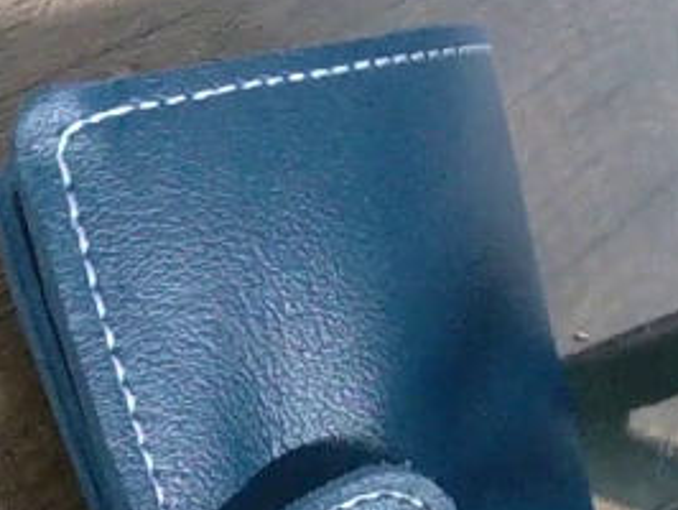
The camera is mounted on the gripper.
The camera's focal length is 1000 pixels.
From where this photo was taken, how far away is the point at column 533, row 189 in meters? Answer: The camera is separated from the point at column 533, row 189 by 0.176 metres.
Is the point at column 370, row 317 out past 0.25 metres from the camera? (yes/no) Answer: No
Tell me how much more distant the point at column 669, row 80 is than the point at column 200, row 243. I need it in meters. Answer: Subtracting the depth of the point at column 200, row 243 from that of the point at column 669, row 80 gives 0.125 metres.
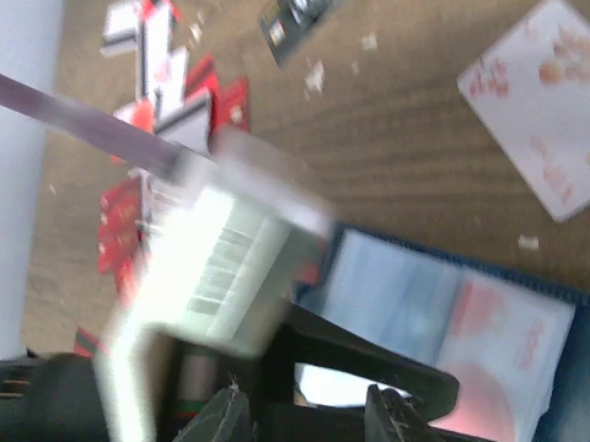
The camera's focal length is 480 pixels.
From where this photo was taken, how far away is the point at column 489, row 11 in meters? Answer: The camera is separated from the point at column 489, row 11 by 0.231 metres.
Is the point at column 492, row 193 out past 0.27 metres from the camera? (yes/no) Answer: No
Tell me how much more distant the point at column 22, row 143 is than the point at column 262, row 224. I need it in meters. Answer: Subtracting the depth of the point at column 262, row 224 from that of the point at column 22, row 143 gives 0.590 metres.
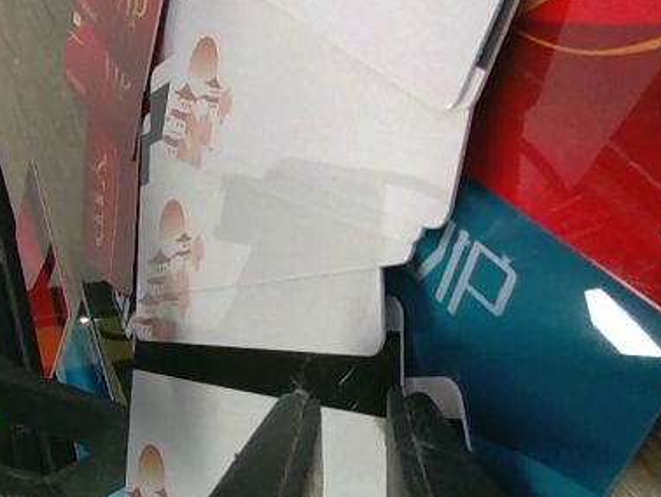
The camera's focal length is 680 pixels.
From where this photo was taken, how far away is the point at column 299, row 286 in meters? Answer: The camera is separated from the point at column 299, row 286 by 0.118 metres.
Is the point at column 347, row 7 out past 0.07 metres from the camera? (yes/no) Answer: Yes
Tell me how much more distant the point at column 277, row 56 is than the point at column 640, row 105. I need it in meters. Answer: Subtracting the depth of the point at column 640, row 105 from that of the point at column 277, row 56 gives 0.049 metres.
